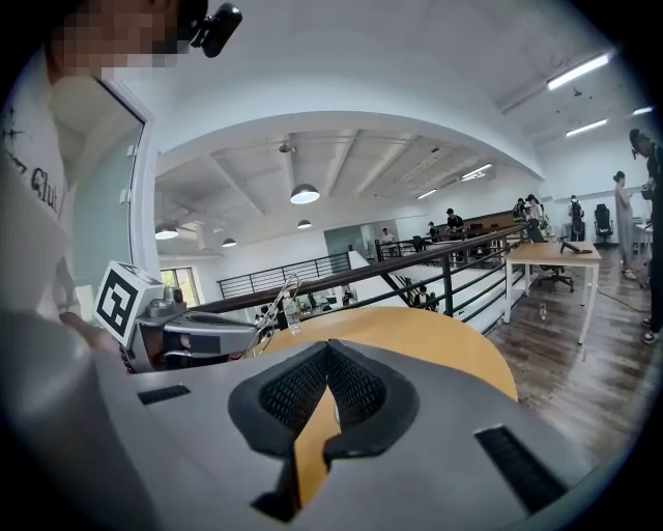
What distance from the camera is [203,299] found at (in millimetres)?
5065

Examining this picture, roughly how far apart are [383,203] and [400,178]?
144.6 cm

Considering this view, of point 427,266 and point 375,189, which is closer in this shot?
point 427,266

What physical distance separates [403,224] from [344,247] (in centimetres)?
300.9

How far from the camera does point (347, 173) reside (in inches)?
191.48

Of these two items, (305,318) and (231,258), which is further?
(231,258)

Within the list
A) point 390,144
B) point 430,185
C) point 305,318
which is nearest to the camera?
point 305,318

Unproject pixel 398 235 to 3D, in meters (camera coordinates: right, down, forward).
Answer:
(3.142, -1.223, 6.941)

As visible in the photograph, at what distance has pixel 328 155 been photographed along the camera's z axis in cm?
374.0

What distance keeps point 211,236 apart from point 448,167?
7953 mm

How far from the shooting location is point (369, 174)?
512.6cm

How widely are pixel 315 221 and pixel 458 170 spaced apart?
5997 millimetres

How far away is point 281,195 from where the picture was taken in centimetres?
518.7

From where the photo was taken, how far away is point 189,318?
149 millimetres

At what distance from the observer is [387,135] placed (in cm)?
286.0

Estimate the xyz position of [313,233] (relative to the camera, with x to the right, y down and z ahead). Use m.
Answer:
(-0.746, -1.186, 6.483)

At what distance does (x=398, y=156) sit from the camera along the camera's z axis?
3702 mm
